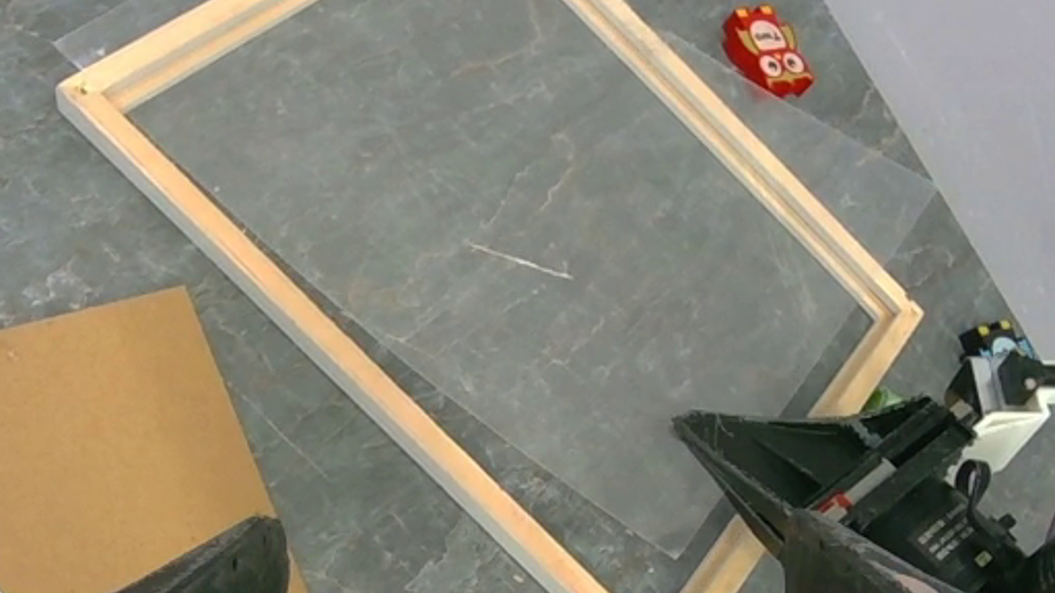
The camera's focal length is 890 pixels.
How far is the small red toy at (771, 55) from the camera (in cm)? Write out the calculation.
Real size ≈ 7.6 cm
Edges: (732, 12), (802, 90)
Size in pixels = √((802 − 732)² + (90 − 12)²) = 105 px
Distance = focal length × real size ÷ size in pixels = 890 × 7.6 ÷ 105 = 64.4 cm
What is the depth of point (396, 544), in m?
0.451
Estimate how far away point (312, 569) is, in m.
0.431
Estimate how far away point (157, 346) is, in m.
0.430
